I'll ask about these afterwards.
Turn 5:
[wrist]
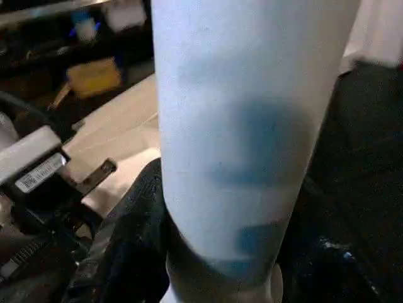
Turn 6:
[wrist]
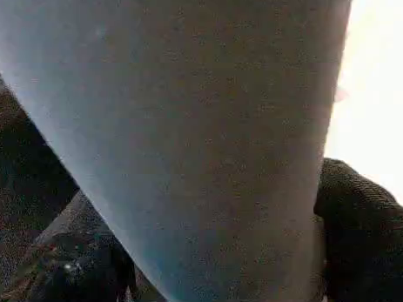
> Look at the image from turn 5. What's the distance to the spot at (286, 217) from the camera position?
It's about 71 millimeters away.
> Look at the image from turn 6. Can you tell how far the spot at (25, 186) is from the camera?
It's about 161 millimeters away.
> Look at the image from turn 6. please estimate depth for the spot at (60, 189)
160 millimeters.
